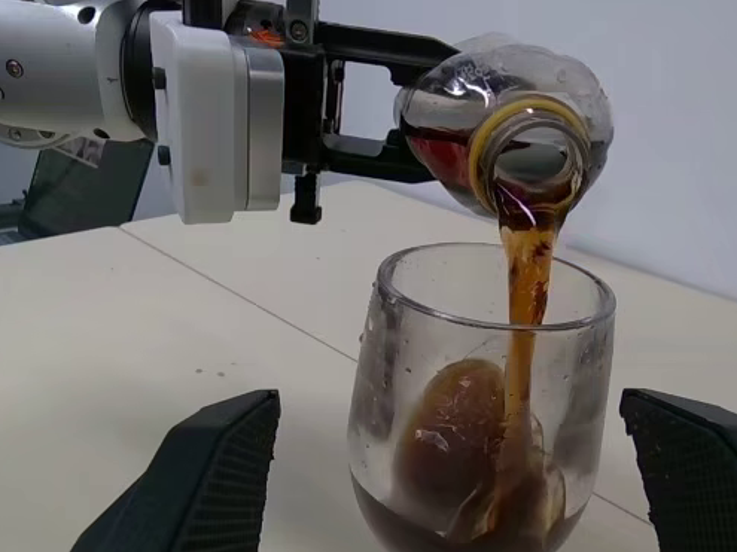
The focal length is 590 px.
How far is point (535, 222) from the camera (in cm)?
14.4
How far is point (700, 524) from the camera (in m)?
0.078
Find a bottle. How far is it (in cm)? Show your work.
Location: (509, 118)
Edge pixels: (443, 183), (588, 69)
Size in the image = √((588 − 443)² + (183 − 69)²) = 184 px
Real size ≈ 4.6 cm
Distance from the camera = focal length × real size ÷ size in the image = 590 × 4.6 ÷ 184 = 14.8 cm
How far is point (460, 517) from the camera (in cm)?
14.3
